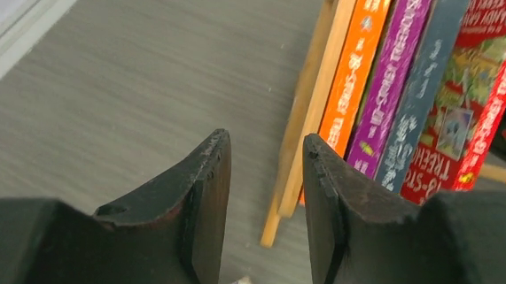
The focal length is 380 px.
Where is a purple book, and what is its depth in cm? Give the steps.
Position in the image: (413, 0)
Endpoints: (376, 58), (408, 69)
Apparent span = √((408 − 376)² + (69 − 58)²) = 34 px
Real span ≈ 2.4 cm
Distance = focal length × real span / apparent span = 380 × 2.4 / 34 = 26.8 cm
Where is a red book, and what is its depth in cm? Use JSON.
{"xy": [502, 20], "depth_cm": 27.5}
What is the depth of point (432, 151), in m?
0.306
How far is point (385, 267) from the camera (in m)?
0.052
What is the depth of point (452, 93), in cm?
30.2
